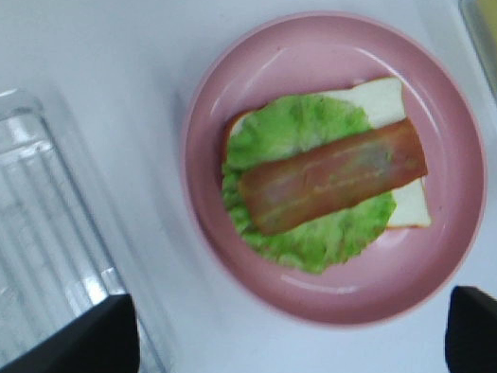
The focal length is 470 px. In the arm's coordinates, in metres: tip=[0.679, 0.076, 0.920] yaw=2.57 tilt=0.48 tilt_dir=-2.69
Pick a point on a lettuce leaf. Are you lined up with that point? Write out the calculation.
Lettuce leaf: at (296, 123)
Spot straight below the gripper: (204, 259)
Gap right in the image ≈ 0.052 m
Gap up in the image ≈ 0.088 m
Image right, in the arm's axes = (cos(yaw), sin(yaw)) = (cos(2.57), sin(2.57)) = (-0.841, 0.541)
Image up, in the arm's axes = (-sin(yaw), cos(yaw)) = (-0.541, -0.841)
Move = gap right × image right + gap up × image up = 0.052 × (-0.841, 0.541) + 0.088 × (-0.541, -0.841) = (-0.091, -0.046) m
Goal = tip + move = (0.679, 0.076) + (-0.091, -0.046) = (0.588, 0.030) m
Distance to move = √((-0.091)² + (-0.046)²) = 0.102 m
Lined up (within 0.02 m)? 0.102 ≥ 0.02, so no
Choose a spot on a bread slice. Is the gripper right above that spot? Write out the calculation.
Bread slice: at (379, 97)
Spot straight below the gripper: (204, 259)
Gap right in the image ≈ 0.111 m
Gap up in the image ≈ 0.111 m
Image right, in the arm's axes = (cos(yaw), sin(yaw)) = (cos(2.57), sin(2.57)) = (-0.841, 0.541)
Image up, in the arm's axes = (-sin(yaw), cos(yaw)) = (-0.541, -0.841)
Move = gap right × image right + gap up × image up = 0.111 × (-0.841, 0.541) + 0.111 × (-0.541, -0.841) = (-0.153, -0.033) m
Goal = tip + move = (0.679, 0.076) + (-0.153, -0.033) = (0.526, 0.043) m
Distance to move = √((-0.153)² + (-0.033)²) = 0.157 m
Lined up (within 0.02 m)? 0.157 ≥ 0.02, so no
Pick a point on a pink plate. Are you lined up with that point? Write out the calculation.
Pink plate: at (309, 52)
Spot straight below the gripper: (204, 259)
Gap right in the image ≈ 0.066 m
Gap up in the image ≈ 0.141 m
Image right, in the arm's axes = (cos(yaw), sin(yaw)) = (cos(2.57), sin(2.57)) = (-0.841, 0.541)
Image up, in the arm's axes = (-sin(yaw), cos(yaw)) = (-0.541, -0.841)
Move = gap right × image right + gap up × image up = 0.066 × (-0.841, 0.541) + 0.141 × (-0.541, -0.841) = (-0.132, -0.083) m
Goal = tip + move = (0.679, 0.076) + (-0.132, -0.083) = (0.547, -0.007) m
Distance to move = √((-0.132)² + (-0.083)²) = 0.156 m
Lined up (within 0.02 m)? 0.156 ≥ 0.02, so no
